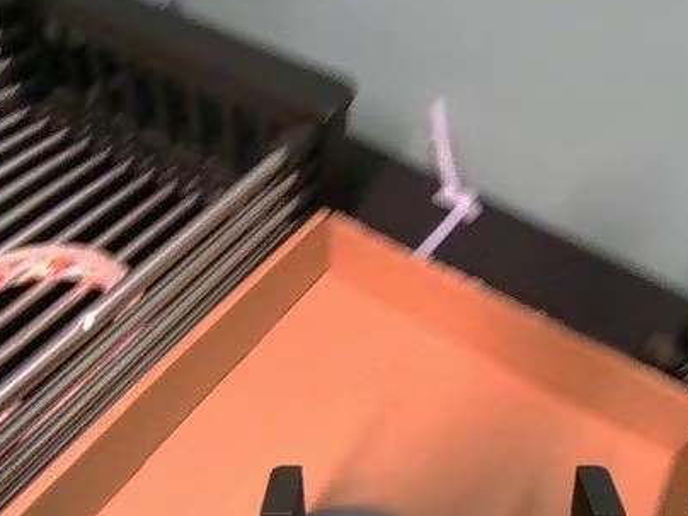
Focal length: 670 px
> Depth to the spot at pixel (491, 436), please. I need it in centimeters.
28.3 cm
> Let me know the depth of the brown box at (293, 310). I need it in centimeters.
33.0 cm
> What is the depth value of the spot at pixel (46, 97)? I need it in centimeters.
41.9 cm
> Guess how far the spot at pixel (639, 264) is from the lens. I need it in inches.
14.2 in
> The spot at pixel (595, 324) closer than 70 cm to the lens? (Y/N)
Y
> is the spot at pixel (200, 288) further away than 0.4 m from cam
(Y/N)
N
